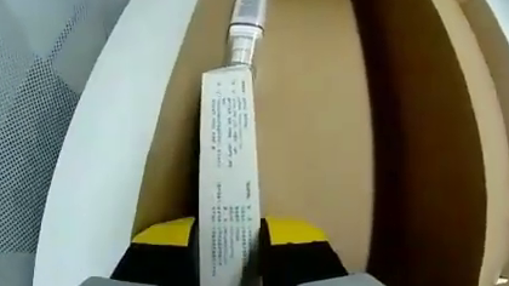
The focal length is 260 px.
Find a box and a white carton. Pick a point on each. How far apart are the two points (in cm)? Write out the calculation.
Box: pixel (398, 138), depth ≈ 15.7 cm
White carton: pixel (230, 215), depth ≈ 10.3 cm
Offset across the image ≈ 12.6 cm
Depth offset = 15.7 - 10.3 = 5.4 cm
Total distance = √(offset across the image² + depth offset²) = √(12.6² + 5.4²) = 13.7 cm
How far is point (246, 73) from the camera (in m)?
0.14
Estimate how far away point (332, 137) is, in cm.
17.7
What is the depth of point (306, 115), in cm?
18.8
